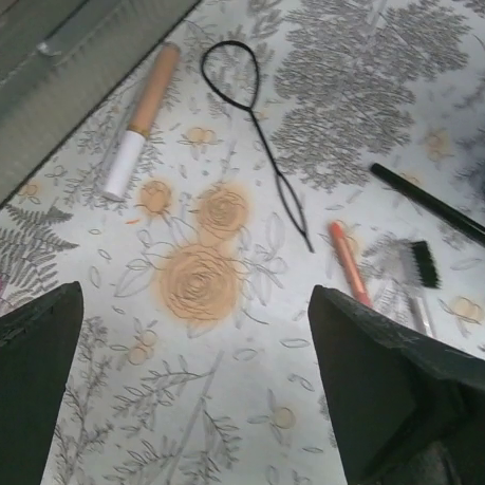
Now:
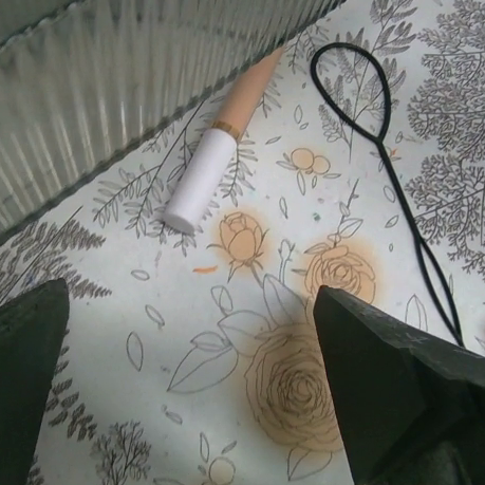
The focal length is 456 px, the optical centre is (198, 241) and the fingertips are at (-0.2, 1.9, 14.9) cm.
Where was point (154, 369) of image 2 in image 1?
[106, 285]
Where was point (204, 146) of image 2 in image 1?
[122, 144]
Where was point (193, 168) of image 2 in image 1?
[116, 160]
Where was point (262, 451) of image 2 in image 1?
[172, 323]
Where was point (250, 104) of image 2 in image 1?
[152, 107]
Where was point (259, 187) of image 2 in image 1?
[166, 161]
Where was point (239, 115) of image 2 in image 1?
[142, 118]
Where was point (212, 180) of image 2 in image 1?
[128, 165]
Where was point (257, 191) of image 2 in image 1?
[164, 164]
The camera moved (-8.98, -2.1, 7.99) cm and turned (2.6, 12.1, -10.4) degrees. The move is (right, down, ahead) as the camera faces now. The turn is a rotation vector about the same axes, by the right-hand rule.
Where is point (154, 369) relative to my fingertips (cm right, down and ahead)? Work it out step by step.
In image 1: (106, 285)
Lens distortion: small
With the camera's turn undone = (106, 285) rotated by (-2.6, -12.1, 10.4) degrees = (-10, 282)
Disparity in x = -10 - 154 = -164 px
Pixels from centre = -10 - 198 = -208 px
Depth = (focal length × move right - pixels from centre × move ahead) / disparity = (456 × (-8.98) - (-208) × 7.99) / (-164) = (-4094.88 - (-1661.92)) / (-164) = -2432.96 / (-164) = 14.8 cm
Right of the camera = (x - centre x) × depth / focal length = (154 - 198) × 14.8 / 456 = -1.4 cm
Down from the camera = (y - centre y) × depth / focal length = (369 - 241) × 14.8 / 456 = 4.2 cm
From the fingertips = (right, down, depth) - fingertips = (-1.4, 4.2, 14.8) - (-0.2, 1.9, 14.9) = (-1.2, 2.3, -0.1) cm
Would closing now pinch that exact spot? maybe
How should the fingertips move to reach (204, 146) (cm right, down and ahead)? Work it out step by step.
In image 1: (122, 144)
Lens distortion: small
With the camera's turn undone = (122, 144) rotated by (-2.6, -12.1, 10.4) degrees = (38, 139)
Disparity in x = 38 - 204 = -166 px
Pixels from centre = 38 - 198 = -160 px
Depth = (focal length × move right - pixels from centre × move ahead) / disparity = (456 × (-8.98) - (-160) × 7.99) / (-166) = (-4094.88 - (-1278.4)) / (-166) = -2816.48 / (-166) = 17.0 cm
Right of the camera = (x - centre x) × depth / focal length = (204 - 198) × 17.0 / 456 = 0.2 cm
Down from the camera = (y - centre y) × depth / focal length = (146 - 241) × 17.0 / 456 = -3.5 cm
From the fingertips = (right, down, depth) - fingertips = (0.2, -3.5, 17.0) - (-0.2, 1.9, 14.9) = (0.4, -5.4, 2.1) cm
Would closing now pinch that exact spot? no
